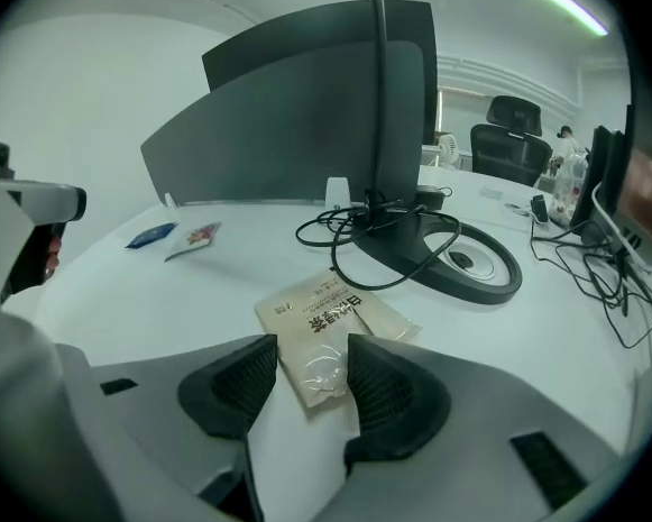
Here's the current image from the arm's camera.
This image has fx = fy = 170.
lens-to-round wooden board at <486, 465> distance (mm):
not in view
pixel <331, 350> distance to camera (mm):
108
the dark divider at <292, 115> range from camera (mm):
205
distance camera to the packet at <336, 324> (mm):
123
